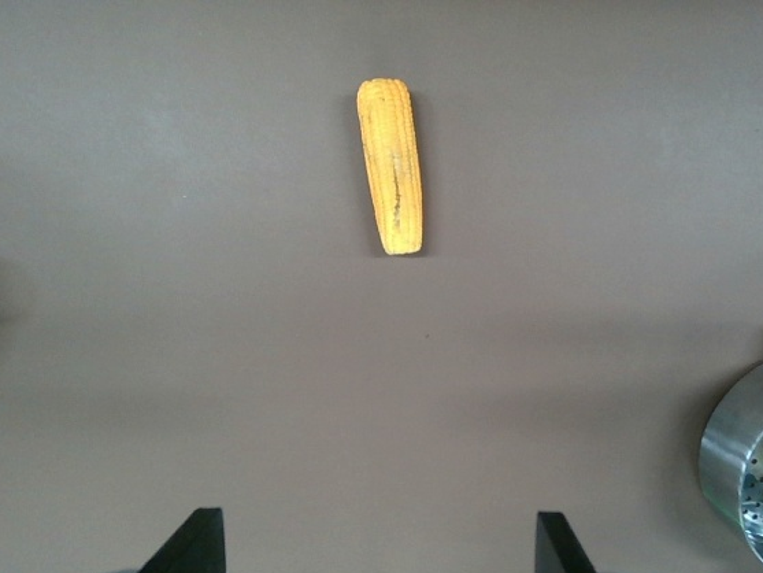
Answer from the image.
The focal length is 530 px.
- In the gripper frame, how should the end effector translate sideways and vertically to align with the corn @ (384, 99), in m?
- Left by 0.017 m and up by 0.222 m
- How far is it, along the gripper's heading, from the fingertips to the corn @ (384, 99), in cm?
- 31.5 cm
